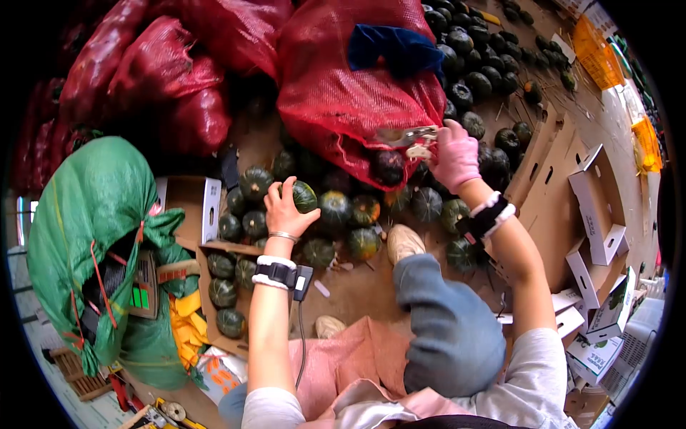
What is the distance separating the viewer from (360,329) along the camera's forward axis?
1.877 ft

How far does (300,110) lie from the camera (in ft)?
1.674

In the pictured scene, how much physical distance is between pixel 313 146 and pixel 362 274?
39.6 cm

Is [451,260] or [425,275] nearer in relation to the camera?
[425,275]

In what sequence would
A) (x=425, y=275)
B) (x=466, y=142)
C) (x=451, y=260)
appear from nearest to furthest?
(x=466, y=142) → (x=425, y=275) → (x=451, y=260)

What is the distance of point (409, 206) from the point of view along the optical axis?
1.980 feet

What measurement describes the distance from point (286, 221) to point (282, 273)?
10.4cm

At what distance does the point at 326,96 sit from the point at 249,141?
1.171ft

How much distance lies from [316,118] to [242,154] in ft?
1.219

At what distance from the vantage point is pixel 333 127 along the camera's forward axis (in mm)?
469

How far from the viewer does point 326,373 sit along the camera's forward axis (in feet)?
1.367

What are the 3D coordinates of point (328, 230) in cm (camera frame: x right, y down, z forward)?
(-3.0, 3.8, 63.3)

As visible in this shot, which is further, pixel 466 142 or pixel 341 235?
pixel 341 235

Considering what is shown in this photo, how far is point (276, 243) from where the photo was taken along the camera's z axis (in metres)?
0.403

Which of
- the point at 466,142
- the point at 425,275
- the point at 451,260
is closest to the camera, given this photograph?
the point at 466,142

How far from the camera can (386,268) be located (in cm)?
63.5

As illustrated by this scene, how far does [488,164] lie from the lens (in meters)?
0.495

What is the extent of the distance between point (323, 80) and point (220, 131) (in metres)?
0.340

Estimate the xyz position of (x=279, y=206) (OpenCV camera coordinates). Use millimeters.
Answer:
(-118, -21, 428)

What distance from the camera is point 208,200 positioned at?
65.0cm

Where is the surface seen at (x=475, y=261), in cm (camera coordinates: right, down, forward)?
(41.9, 13.5, 56.4)

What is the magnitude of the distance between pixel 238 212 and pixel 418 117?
0.587m
